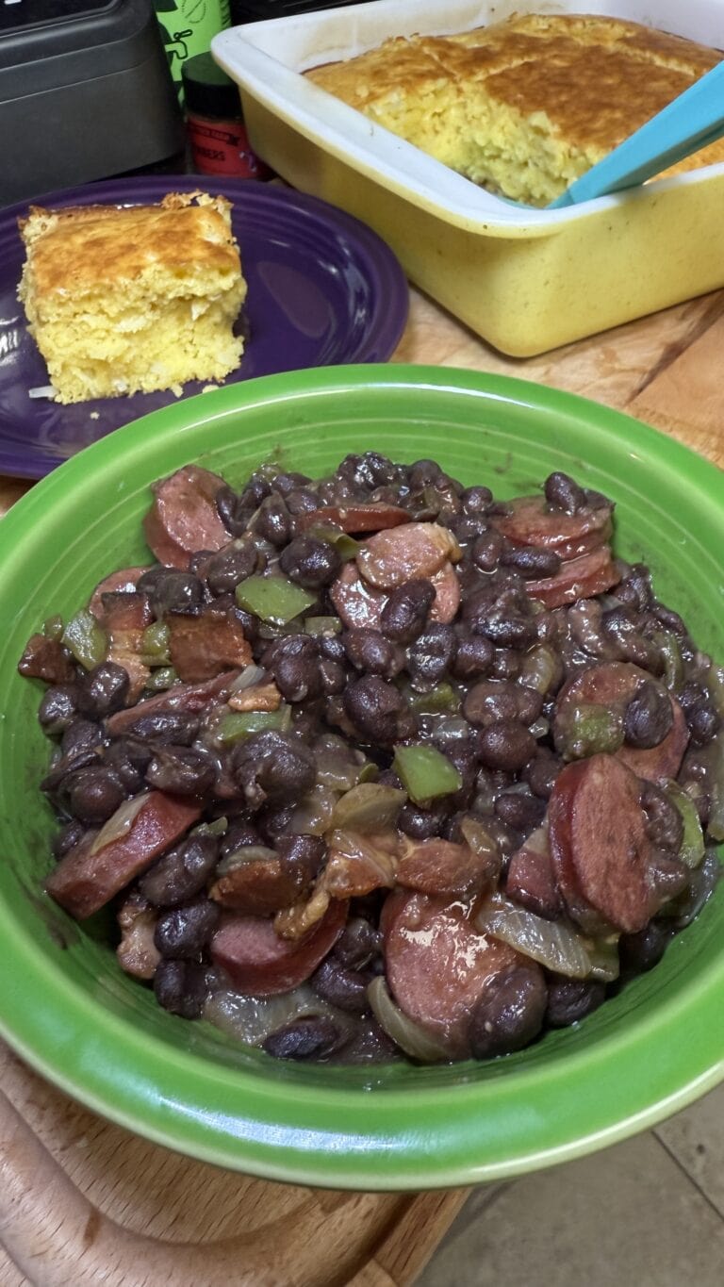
Prompt: Which is the closer of the two, the spice jar at 218,123 or the bacon piece at 406,553?
Response: The bacon piece

Prompt: Width of the cornbread square at 134,295 please.
Response: Roughly 6.6 centimetres

Prompt: What does the bacon piece at 406,553 measure across?
Response: Roughly 1.3 centimetres

Prompt: Calculate the distance from the diced onion at 535,937 to the bacon piece at 406,553.
Response: Roughly 10.4 centimetres

Prompt: wondering how long the bacon piece at 406,553 is
Response: Roughly 2.6 centimetres

Prompt: What's the real length of the sliced sausage at 602,842, longest dimension?
Response: Roughly 3.9 centimetres

